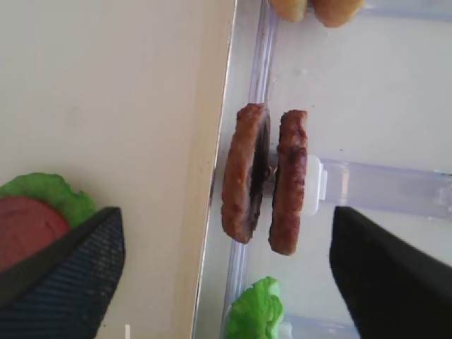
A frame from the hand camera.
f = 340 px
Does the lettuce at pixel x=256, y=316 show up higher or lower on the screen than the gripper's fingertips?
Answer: In the image, the lettuce at pixel x=256, y=316 appears lower than the gripper's fingertips.
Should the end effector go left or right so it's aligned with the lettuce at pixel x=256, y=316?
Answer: I'd say right.
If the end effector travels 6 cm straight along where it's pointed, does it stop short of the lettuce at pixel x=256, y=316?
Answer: yes
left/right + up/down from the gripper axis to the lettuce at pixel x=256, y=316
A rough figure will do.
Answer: In the end effector's frame, pointing the fingers straight at the lettuce at pixel x=256, y=316 calls for a shift of 2 cm right and 14 cm down.
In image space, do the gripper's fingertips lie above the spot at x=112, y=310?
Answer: Yes.
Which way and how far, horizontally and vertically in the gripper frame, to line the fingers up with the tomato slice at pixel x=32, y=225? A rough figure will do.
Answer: The gripper should go 15 cm left and 8 cm down.
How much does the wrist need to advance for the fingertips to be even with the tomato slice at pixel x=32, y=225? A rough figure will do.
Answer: The tomato slice at pixel x=32, y=225 is 12 cm ahead.
